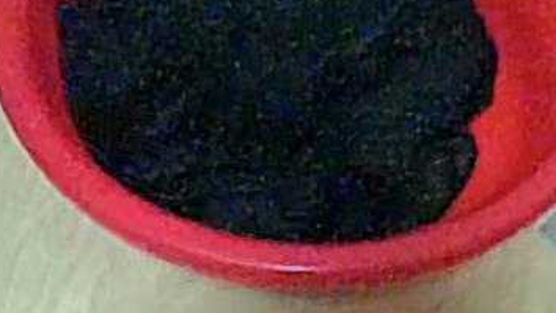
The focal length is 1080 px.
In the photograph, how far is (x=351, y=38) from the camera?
69.2 centimetres

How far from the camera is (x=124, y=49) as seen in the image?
0.653 metres

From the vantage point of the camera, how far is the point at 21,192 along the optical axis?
689 millimetres

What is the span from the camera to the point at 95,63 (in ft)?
2.115

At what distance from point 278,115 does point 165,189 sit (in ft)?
0.289

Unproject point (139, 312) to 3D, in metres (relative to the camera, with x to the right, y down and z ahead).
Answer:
(-0.081, 0.091, 0.635)

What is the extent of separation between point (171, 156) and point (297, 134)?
8.2 centimetres

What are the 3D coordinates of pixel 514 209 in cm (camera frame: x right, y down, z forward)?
(13.1, 2.9, 59.3)

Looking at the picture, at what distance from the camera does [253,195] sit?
2.149 ft

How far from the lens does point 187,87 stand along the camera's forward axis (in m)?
0.663

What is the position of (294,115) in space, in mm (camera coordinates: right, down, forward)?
(10, -26, 679)

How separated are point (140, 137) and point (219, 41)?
80 mm

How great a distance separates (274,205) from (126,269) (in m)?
0.097

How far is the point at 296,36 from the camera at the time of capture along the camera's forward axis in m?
0.689

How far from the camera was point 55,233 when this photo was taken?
0.671 metres

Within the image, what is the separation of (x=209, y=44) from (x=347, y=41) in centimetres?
8.9

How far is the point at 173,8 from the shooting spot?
2.197ft
